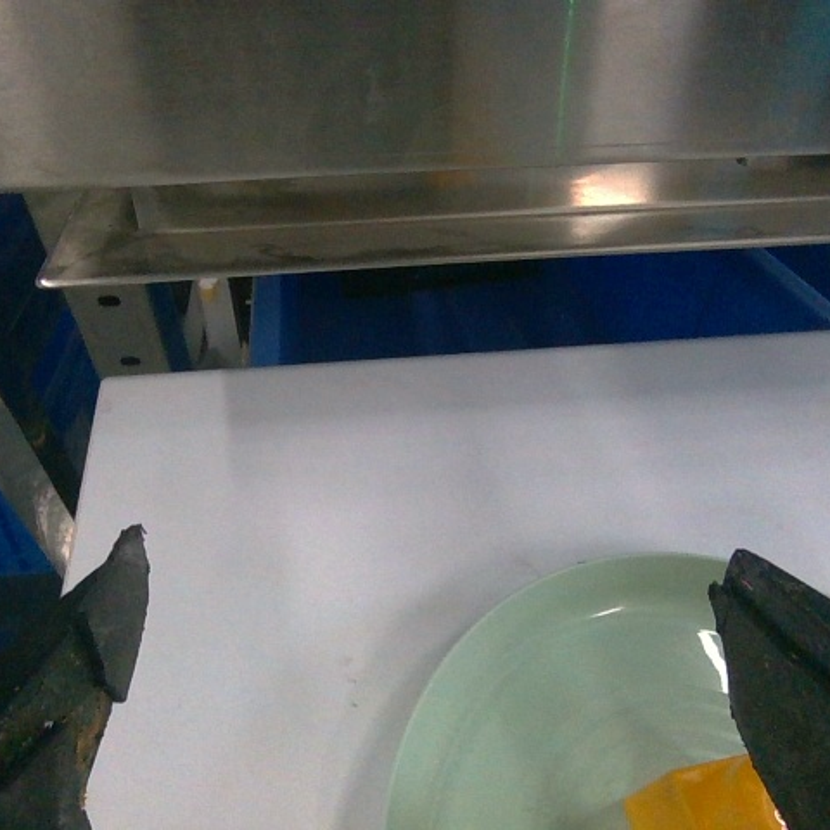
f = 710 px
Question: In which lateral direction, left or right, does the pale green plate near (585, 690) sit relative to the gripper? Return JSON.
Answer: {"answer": "right"}

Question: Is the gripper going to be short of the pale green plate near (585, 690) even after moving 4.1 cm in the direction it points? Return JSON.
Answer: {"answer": true}

